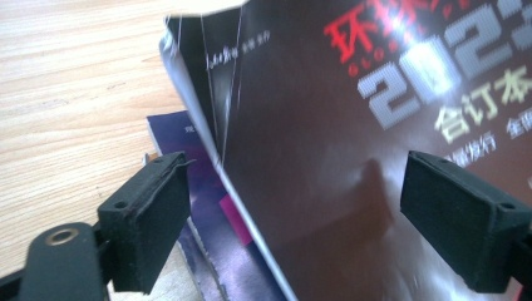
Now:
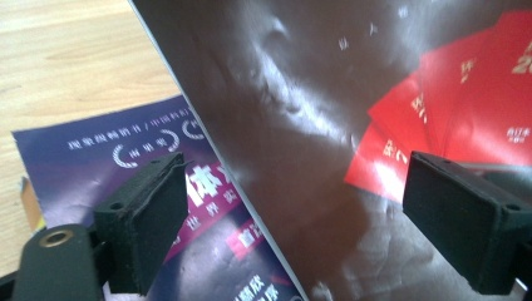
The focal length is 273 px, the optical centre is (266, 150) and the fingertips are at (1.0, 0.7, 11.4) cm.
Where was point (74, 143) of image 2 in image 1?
[188, 128]
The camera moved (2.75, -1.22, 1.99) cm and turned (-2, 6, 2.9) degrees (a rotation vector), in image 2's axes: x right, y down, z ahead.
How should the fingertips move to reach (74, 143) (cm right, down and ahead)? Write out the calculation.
Same point in image 1: (188, 128)
Lens distortion: small
With the camera's turn undone = (188, 128) rotated by (2, -6, -2.9) degrees = (154, 122)
Disparity in x = 154 - 74 = 80 px
Pixels from centre = 154 - 266 = -112 px
Depth = (focal length × move right - pixels from centre × move ahead) / disparity = (273 × 2.75 - (-112) × 1.99) / 80 = (750.75 - (-222.88)) / 80 = 973.63 / 80 = 12.2 cm
Right of the camera = (x - centre x) × depth / focal length = (74 - 266) × 12.2 / 273 = -8.6 cm
Down from the camera = (y - centre y) × depth / focal length = (143 - 150) × 12.2 / 273 = -0.3 cm
From the fingertips = (right, down, depth) - fingertips = (-8.6, -0.3, 12.2) - (1.0, 0.7, 11.4) = (-9.6, -1.0, 0.8) cm
If I closed now, would that point be between the fingertips? no
